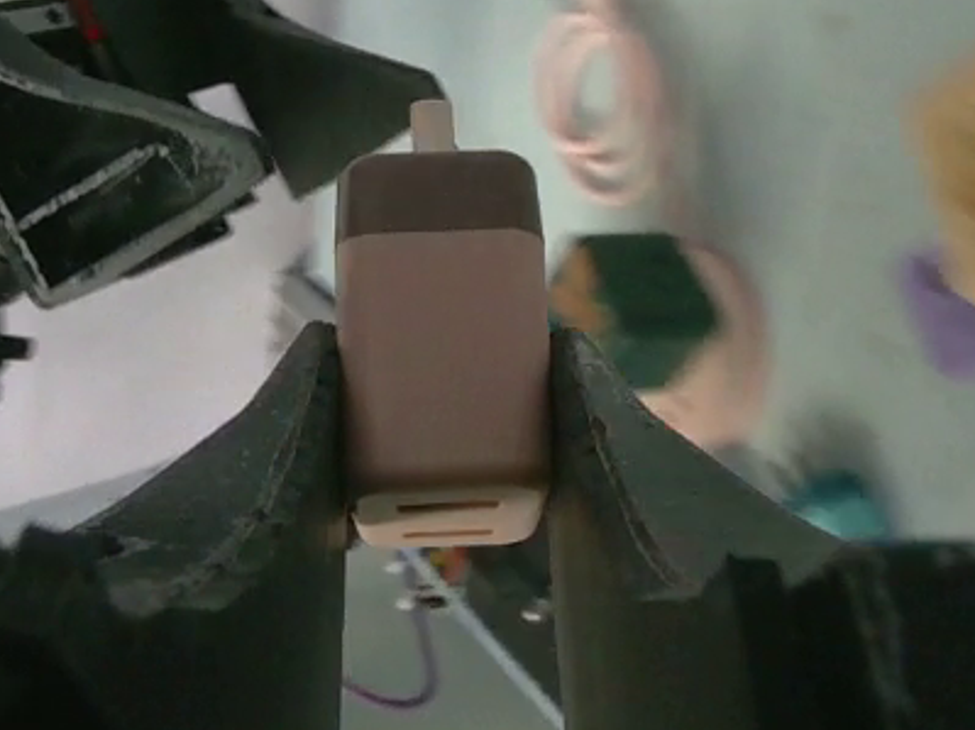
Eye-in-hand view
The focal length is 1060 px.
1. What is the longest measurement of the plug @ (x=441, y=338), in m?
About 0.060 meters.
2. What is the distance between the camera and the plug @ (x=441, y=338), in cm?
About 12.6 centimeters.
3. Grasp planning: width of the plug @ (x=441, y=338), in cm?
About 2.5 centimeters.
